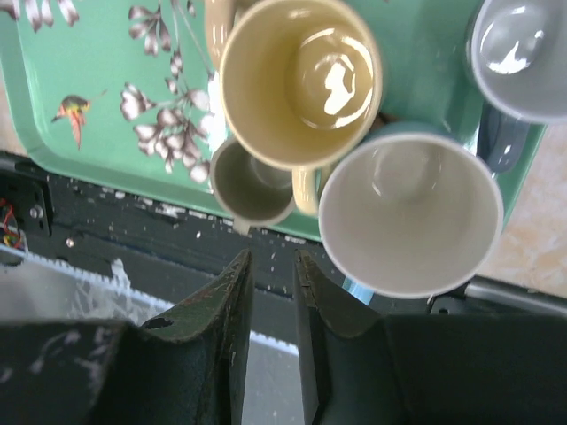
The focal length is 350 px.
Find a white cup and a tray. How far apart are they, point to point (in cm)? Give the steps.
White cup: pixel (412, 210), depth ≈ 24.7 cm
Tray: pixel (120, 68), depth ≈ 29.8 cm
Difference across the image ≈ 26.3 cm
Depth difference = 29.8 - 24.7 = 5.1 cm
Straight-line distance = √(difference across the image² + depth difference²) = √(26.3² + 5.1²) = 26.8 cm
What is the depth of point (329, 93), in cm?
24.0
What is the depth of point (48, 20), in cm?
30.5
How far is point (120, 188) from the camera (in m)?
0.329
